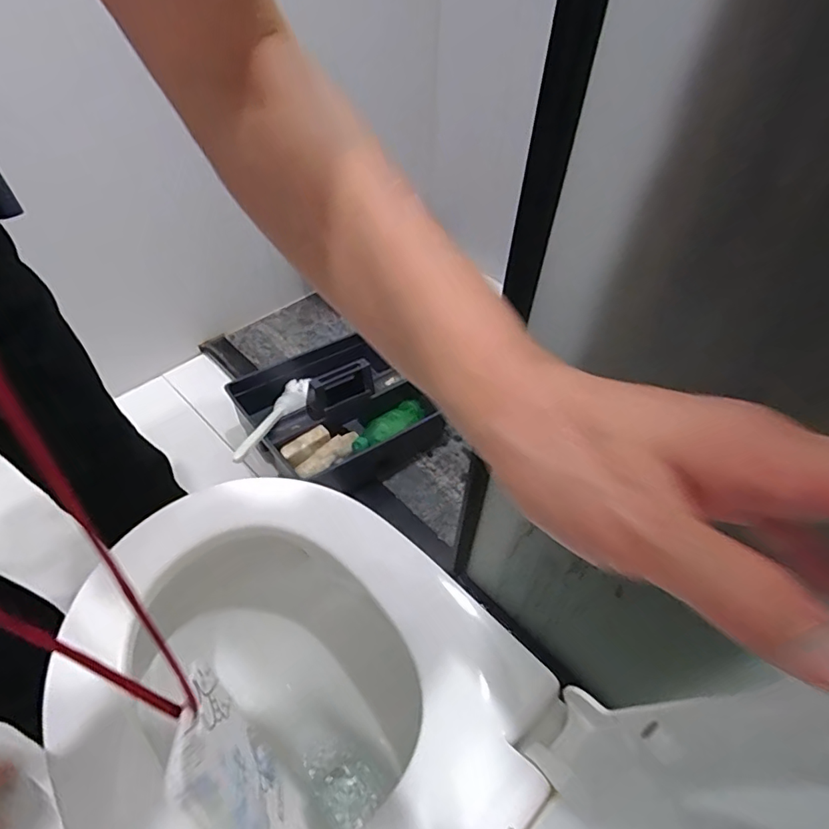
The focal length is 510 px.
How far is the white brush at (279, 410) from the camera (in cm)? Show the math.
Edge pixels: (304, 379), (239, 463)
Actual size across the line of sight ≈ 21.2 cm
Size in pixels = √((304 - 239)² + (463 - 379)²) = 106 px
Depth = focal length · actual size / size in pixels = 510 · 21.2 / 106 = 102.0 cm
